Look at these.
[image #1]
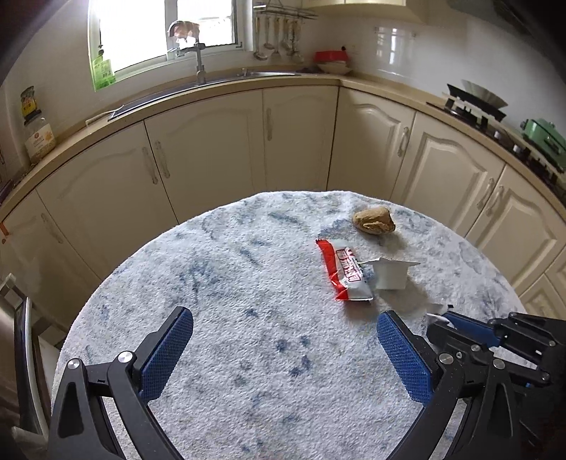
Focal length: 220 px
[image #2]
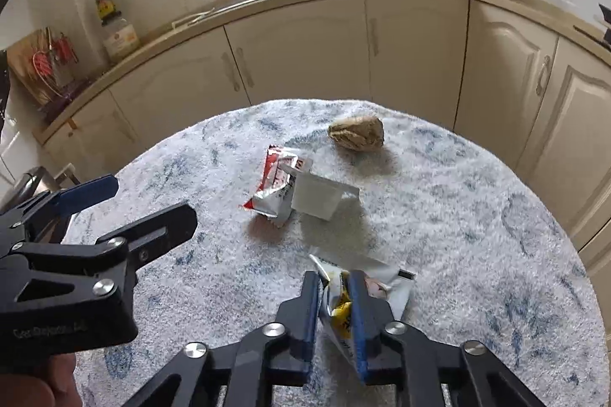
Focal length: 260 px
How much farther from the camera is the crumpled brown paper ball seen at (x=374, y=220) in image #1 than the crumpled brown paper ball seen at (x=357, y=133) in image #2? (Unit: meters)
0.036 m

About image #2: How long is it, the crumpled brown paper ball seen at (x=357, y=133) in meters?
0.042 m

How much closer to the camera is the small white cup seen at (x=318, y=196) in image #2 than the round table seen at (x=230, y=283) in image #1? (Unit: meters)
0.035 m

